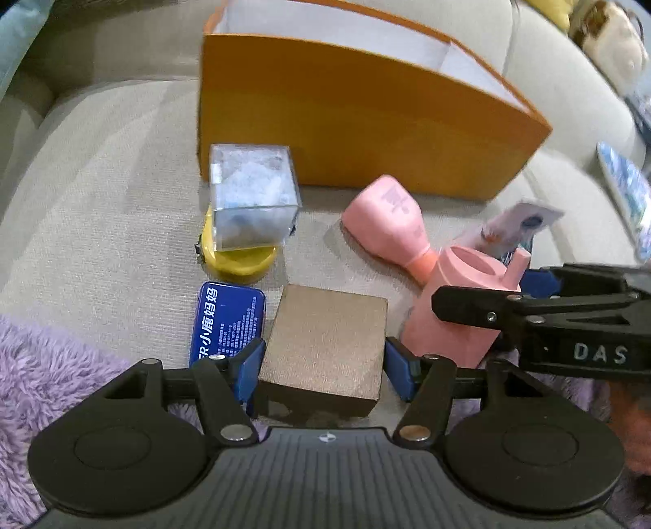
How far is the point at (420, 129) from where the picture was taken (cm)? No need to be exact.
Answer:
20 cm
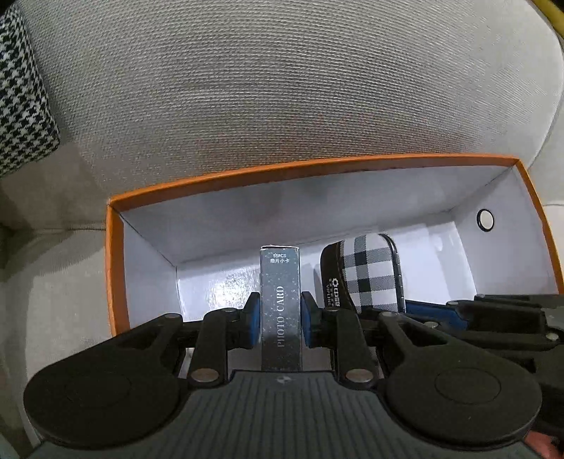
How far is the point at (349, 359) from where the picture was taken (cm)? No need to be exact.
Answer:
7 cm
